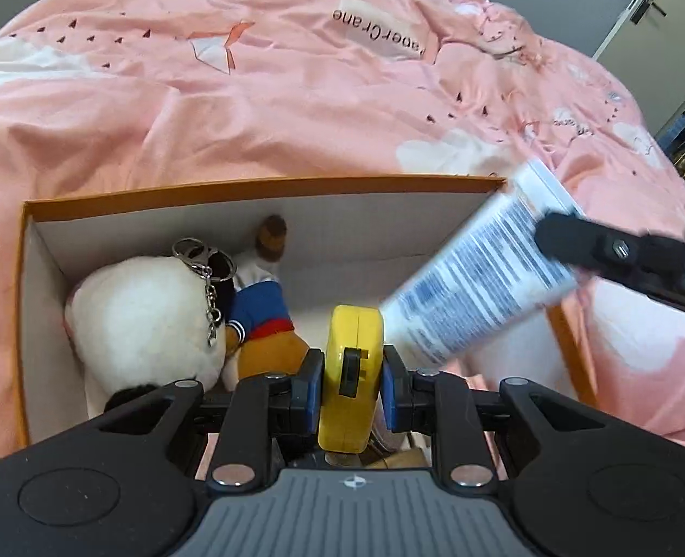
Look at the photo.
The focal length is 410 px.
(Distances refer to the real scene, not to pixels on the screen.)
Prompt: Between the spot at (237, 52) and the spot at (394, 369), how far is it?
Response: About 44.6 centimeters, straight-line.

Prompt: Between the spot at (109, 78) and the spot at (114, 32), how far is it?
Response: About 17.4 centimeters, straight-line.

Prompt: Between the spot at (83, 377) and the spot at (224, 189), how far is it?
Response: About 15.4 centimeters, straight-line.

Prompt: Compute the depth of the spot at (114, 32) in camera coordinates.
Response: The camera is 37.8 centimeters from the spot at (114, 32).

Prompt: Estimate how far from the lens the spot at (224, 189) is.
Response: Roughly 19.3 centimeters from the viewpoint.

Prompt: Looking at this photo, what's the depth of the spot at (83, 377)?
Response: Approximately 21.6 centimeters.

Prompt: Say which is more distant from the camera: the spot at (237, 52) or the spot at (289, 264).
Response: Looks like the spot at (237, 52).

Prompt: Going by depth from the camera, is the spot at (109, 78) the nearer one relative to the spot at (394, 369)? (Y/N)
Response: N

